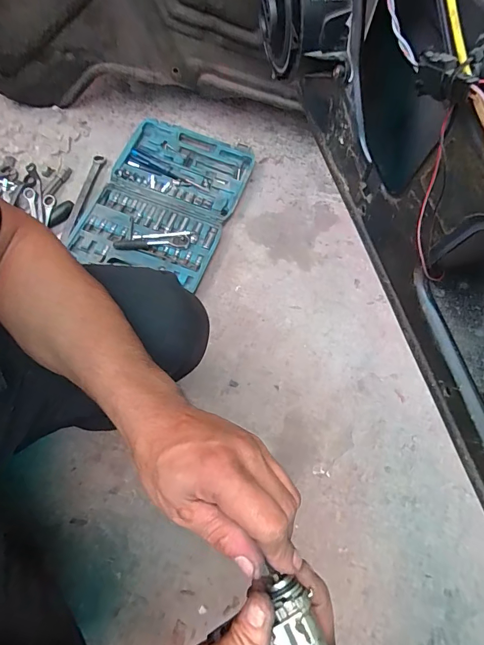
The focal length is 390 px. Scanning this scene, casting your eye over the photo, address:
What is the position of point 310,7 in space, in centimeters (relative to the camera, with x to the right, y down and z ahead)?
(6.4, -29.6, 36.1)

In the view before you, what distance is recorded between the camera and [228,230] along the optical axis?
850 mm

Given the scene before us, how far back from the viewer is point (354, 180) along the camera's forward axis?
42.4 cm

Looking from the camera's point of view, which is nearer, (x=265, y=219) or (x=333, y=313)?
(x=333, y=313)

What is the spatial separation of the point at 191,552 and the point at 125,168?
0.799 metres

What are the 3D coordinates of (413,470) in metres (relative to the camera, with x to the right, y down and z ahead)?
(0.301, 0.261, 0.678)

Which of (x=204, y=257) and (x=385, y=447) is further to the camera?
(x=204, y=257)

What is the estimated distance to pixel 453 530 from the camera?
65.1 cm

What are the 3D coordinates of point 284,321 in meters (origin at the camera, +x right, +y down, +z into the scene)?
(0.085, -0.002, 0.772)

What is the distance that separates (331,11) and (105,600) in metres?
0.811

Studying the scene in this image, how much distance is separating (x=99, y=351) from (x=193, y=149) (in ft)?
2.443

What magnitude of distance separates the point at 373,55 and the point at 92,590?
0.848 metres

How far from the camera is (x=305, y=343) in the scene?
75.5cm

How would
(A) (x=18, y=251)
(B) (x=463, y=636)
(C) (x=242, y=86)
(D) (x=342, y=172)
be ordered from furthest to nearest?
(C) (x=242, y=86)
(B) (x=463, y=636)
(D) (x=342, y=172)
(A) (x=18, y=251)

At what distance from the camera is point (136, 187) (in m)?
0.864

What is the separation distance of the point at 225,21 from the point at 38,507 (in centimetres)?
95.2

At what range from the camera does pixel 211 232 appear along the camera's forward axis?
2.683 feet

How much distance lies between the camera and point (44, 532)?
631 millimetres

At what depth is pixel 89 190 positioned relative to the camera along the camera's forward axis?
34.71 inches

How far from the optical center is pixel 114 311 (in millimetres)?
339

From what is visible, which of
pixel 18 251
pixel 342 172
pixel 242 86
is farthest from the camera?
pixel 242 86
